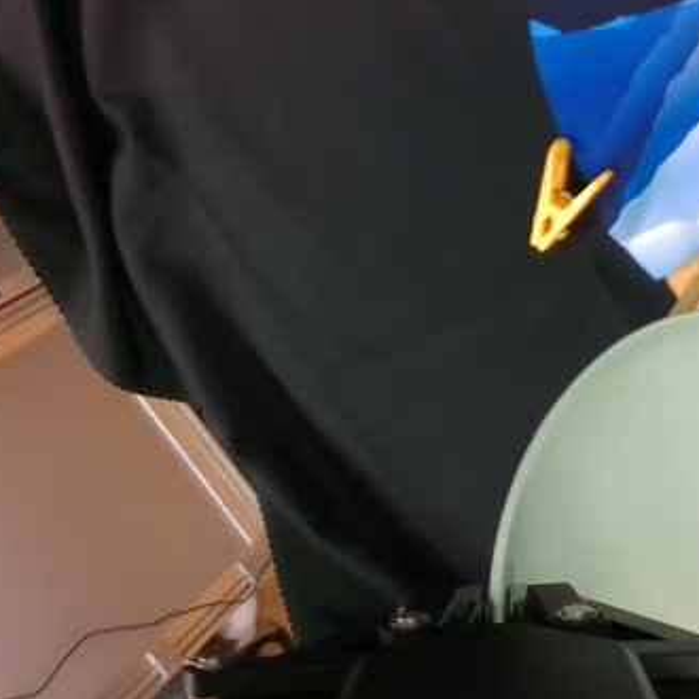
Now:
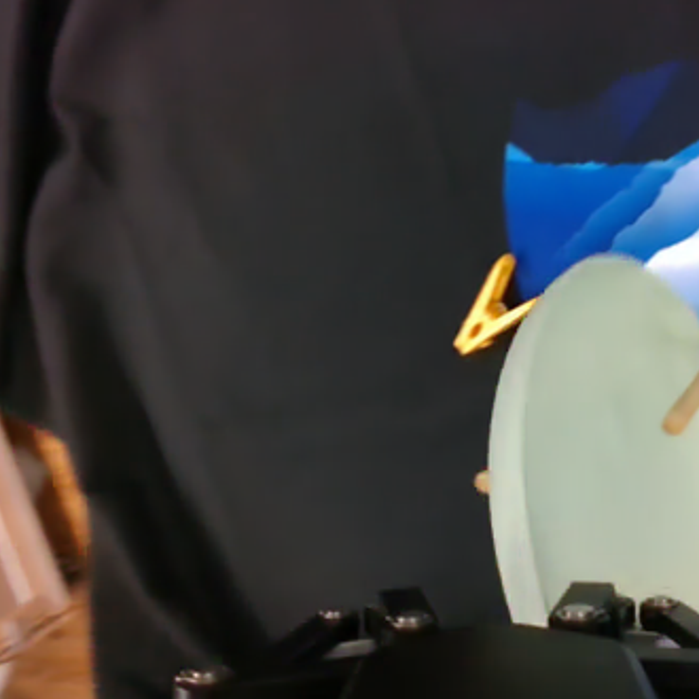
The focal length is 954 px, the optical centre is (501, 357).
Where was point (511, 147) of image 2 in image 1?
[534, 25]
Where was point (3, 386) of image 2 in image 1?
[140, 374]
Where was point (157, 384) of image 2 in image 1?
[271, 343]
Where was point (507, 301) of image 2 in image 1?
[570, 188]
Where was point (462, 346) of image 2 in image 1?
[539, 243]
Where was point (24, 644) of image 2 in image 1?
[259, 581]
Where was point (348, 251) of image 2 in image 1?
[405, 173]
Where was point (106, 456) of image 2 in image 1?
[246, 419]
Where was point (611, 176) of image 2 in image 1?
[645, 25]
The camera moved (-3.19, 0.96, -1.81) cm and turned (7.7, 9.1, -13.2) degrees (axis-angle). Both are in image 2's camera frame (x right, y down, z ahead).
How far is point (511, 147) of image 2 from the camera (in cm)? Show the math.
Same point in image 1: (534, 25)
Lens distortion: small
Without the rotation = (534, 25) rotated by (-7.7, -9.1, 13.2) degrees = (443, 160)
Shift in x = 443 - 511 = -68 px
Pixels from centre = 443 - 501 = -58 px
Depth = (focal length × move right - pixels from centre × move ahead) / shift = (954 × (-3.19) - (-58) × (-1.81)) / (-68) = (-3043.26 - 104.98) / (-68) = -3148.24 / (-68) = 46.3 cm
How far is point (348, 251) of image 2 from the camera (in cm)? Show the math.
Same point in image 1: (405, 173)
Lens distortion: small
Without the rotation = (405, 173) rotated by (-7.7, -9.1, 13.2) degrees = (283, 265)
Shift in x = 283 - 348 = -65 px
Pixels from centre = 283 - 501 = -218 px
Depth = (focal length × move right - pixels from centre × move ahead) / shift = (954 × (-3.19) - (-218) × (-1.81)) / (-65) = (-3043.26 - 394.58) / (-65) = -3437.84 / (-65) = 52.9 cm
